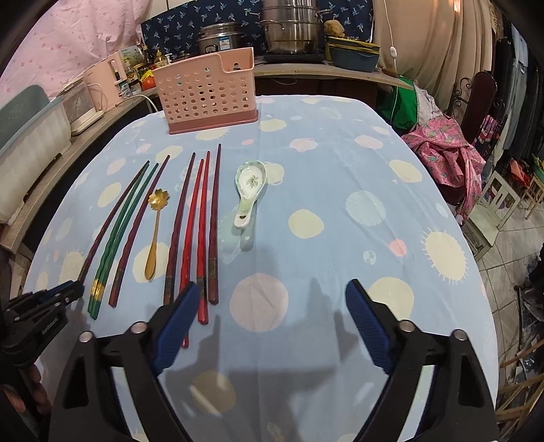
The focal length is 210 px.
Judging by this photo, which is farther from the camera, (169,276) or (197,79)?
(197,79)

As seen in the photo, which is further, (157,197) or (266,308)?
(157,197)

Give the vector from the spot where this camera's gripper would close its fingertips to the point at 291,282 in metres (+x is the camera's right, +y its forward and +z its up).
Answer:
(0.013, 0.036, -0.007)

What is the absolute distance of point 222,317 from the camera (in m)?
0.149

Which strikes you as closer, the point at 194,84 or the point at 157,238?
the point at 157,238

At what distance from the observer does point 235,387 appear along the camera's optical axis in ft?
0.380

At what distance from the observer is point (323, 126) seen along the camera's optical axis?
333 mm

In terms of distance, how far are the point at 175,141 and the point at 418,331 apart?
0.410 meters

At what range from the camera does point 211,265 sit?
17.4 cm

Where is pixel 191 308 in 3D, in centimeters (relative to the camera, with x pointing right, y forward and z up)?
(-4.1, 9.3, -4.0)

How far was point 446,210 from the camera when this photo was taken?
206 millimetres

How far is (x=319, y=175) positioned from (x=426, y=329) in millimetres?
203

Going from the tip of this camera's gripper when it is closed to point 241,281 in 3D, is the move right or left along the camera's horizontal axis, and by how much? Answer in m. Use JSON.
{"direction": "left", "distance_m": 0.028}

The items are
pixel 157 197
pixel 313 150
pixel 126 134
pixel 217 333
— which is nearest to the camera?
pixel 217 333

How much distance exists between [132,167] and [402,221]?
0.403 metres

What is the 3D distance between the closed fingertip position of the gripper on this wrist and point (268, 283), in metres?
0.038

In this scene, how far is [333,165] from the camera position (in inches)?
10.11

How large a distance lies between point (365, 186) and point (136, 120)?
633mm

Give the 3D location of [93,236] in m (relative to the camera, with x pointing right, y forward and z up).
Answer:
(-0.244, 0.207, -0.010)

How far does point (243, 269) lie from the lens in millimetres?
175

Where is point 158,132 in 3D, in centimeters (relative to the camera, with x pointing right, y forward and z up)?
(-25.1, 37.5, 20.9)

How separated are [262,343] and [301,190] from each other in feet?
0.528

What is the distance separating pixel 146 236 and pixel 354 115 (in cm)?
43.1

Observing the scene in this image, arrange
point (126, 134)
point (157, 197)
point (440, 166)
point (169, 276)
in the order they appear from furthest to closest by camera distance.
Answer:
point (440, 166)
point (126, 134)
point (157, 197)
point (169, 276)

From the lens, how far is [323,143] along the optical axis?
11.49 inches

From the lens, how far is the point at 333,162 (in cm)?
26.0

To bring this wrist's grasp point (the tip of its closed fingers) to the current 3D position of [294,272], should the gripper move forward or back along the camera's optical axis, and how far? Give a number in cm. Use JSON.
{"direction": "forward", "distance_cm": 4.1}
